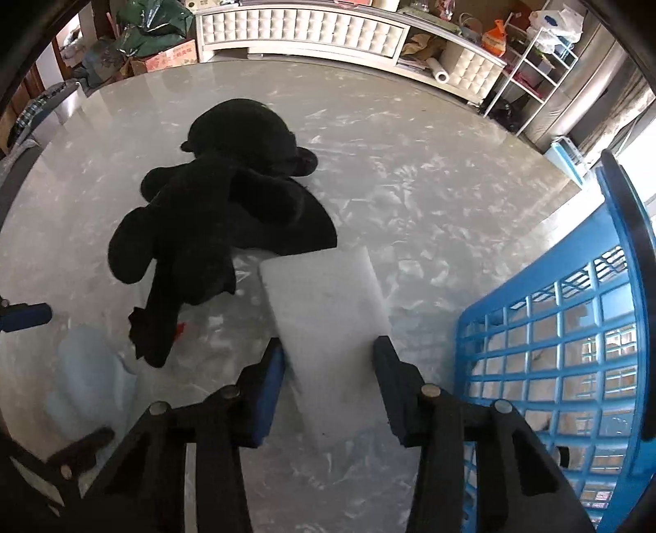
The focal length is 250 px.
Depth of the black plush toy at pixel (213, 213) from the viewer?
Answer:
about 10.1 cm
How far are the black plush toy at pixel (213, 213) and the white foam block at pixel (323, 295) from each other?
Answer:
about 6.6 cm
Tell me the width of the white foam block at pixel (323, 295) in the real world.
Answer:
about 5.4 cm
distance from camera to the white foam block at pixel (323, 295)?
Answer:
about 12.5 cm
